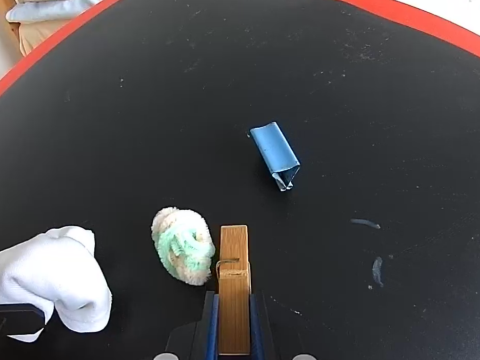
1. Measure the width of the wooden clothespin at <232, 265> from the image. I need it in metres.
Around 0.013 metres
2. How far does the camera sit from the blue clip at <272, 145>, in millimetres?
Around 154 millimetres
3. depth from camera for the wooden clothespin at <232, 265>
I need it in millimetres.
Around 133 millimetres
